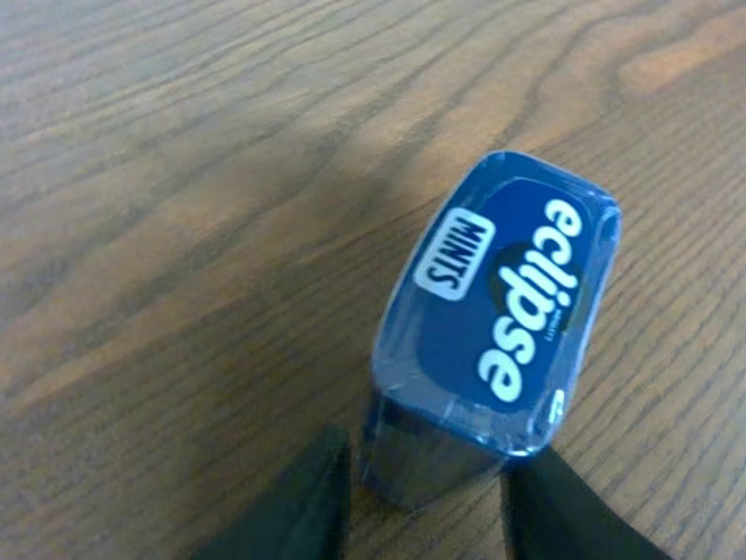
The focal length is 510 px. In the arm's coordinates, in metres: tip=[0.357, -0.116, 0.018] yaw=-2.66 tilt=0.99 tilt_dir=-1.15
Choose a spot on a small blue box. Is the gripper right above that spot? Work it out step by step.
Small blue box: at (491, 310)
Where the gripper would land: (418, 463)
Offset right in the image ~ 0.004 m
Offset up in the image ~ 0.007 m
Image right, in the arm's axes = (cos(yaw), sin(yaw)) = (cos(-2.66), sin(-2.66)) = (-0.886, -0.463)
Image up, in the arm's axes = (-sin(yaw), cos(yaw)) = (0.463, -0.886)
Move = offset right * image right + offset up * image up = 0.004 * (-0.886, -0.463) + 0.007 * (0.463, -0.886) = (0.000, -0.008) m
Target = tip + move = (0.357, -0.116) + (0.000, -0.008) = (0.357, -0.124) m
Distance to move = sqrt(0.000**2 + (-0.008)**2) = 0.008 m
Lined up (within 0.02 m)? 0.008 < 0.02, so yes
